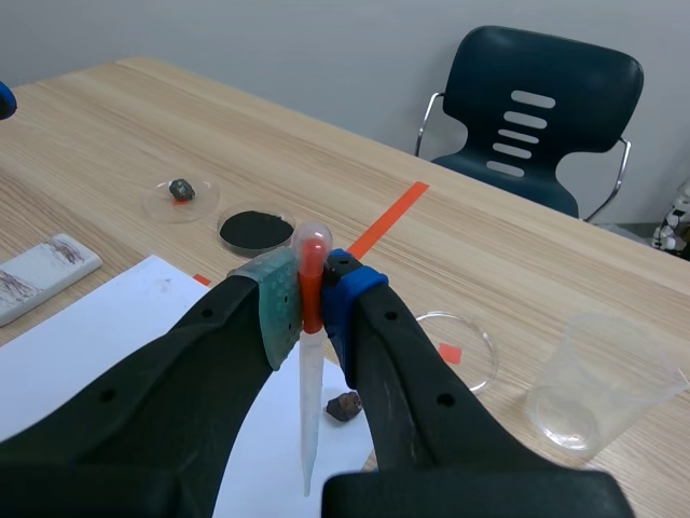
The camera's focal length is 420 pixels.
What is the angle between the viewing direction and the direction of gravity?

Around 47°.

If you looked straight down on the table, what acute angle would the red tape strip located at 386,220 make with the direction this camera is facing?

Around 27°.

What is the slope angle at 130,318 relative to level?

Around 0°.

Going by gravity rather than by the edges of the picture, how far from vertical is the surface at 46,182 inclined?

Around 90°.

